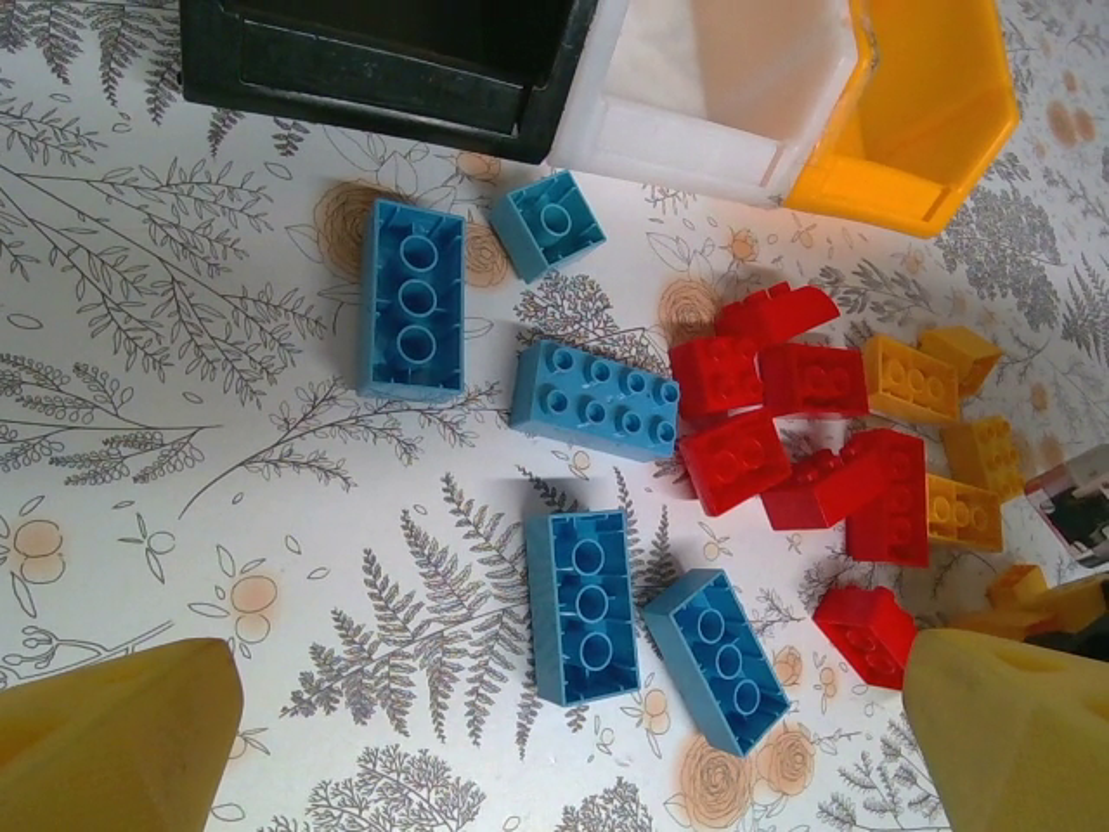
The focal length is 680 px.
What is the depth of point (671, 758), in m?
0.27
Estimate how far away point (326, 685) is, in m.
0.21
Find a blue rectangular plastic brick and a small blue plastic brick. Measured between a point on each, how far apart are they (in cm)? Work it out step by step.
Blue rectangular plastic brick: pixel (714, 657), depth ≈ 25.6 cm
Small blue plastic brick: pixel (576, 397), depth ≈ 25.0 cm
Gap in the image plane ≈ 11.2 cm
Depth gap = 25.6 - 25.0 = 0.6 cm
Straight-line distance = √(gap in the image plane² + depth gap²) = √(11.2² + 0.6²) = 11.2 cm
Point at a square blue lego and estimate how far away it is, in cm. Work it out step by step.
Pixel: (579, 581)
Opposite edges: (574, 513), (589, 700)
Size in the image = √((589 - 574)² + (700 - 513)²) = 188 px
Real size ≈ 6.4 cm
Distance = focal length · real size / size in the image = 680 · 6.4 / 188 = 23.1 cm
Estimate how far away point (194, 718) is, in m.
0.08
